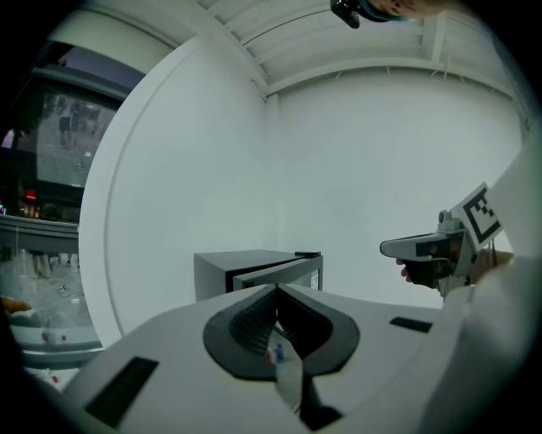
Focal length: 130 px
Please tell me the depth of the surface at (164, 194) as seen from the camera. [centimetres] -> 43.0
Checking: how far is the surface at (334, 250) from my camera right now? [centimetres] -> 78.1
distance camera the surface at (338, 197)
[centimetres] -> 80.7
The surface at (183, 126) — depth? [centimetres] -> 48.1
